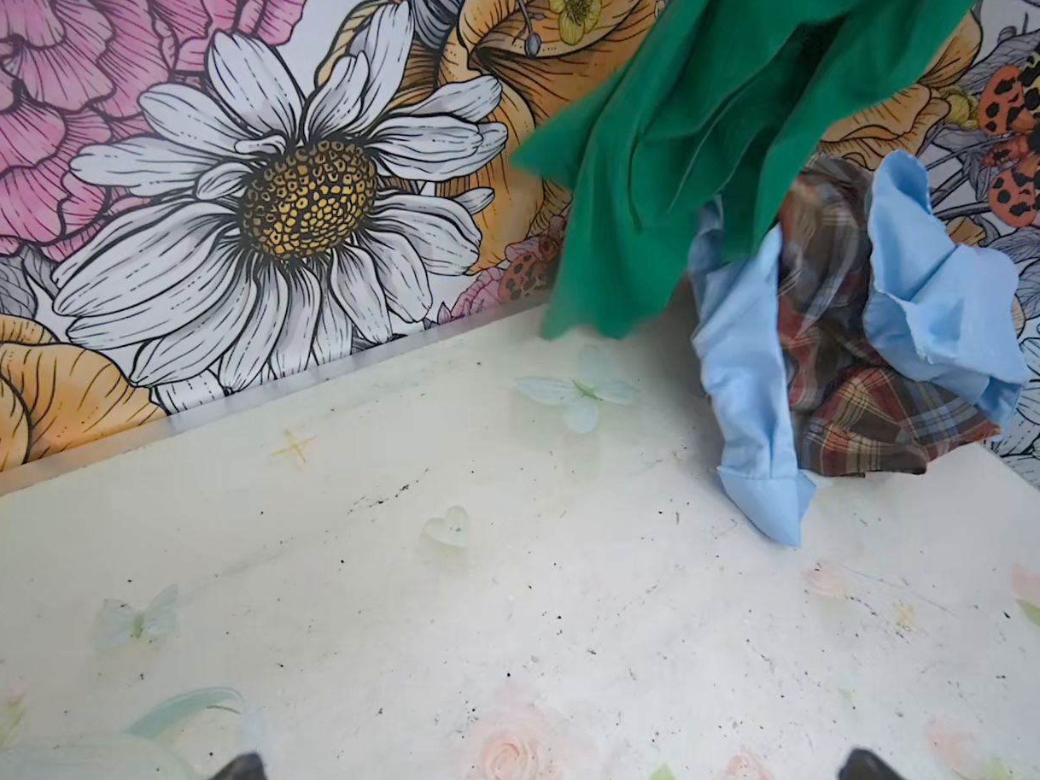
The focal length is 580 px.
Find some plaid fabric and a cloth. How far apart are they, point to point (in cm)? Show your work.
Plaid fabric: at (881, 421), depth: about 52.4 cm
Cloth: at (774, 50), depth: about 35.4 cm
Difference across the image: about 25.9 cm
Depth difference = 52.4 - 35.4 = 17.0 cm
Total distance = sqrt(difference across the image^2 + depth difference^2) = sqrt(25.9^2 + 17.0^2) = 31.0 cm
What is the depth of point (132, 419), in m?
0.446
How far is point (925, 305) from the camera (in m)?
0.472
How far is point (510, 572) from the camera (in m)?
0.412
